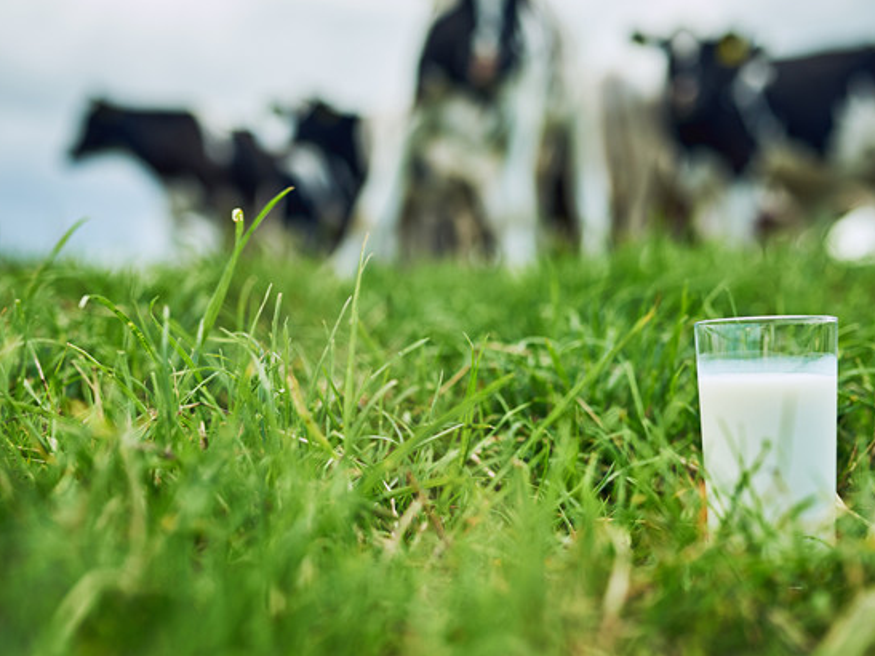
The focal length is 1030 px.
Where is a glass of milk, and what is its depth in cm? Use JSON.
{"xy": [770, 420], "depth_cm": 54.8}
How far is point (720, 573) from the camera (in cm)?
51.1
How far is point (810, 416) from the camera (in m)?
0.549
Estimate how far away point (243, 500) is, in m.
0.523
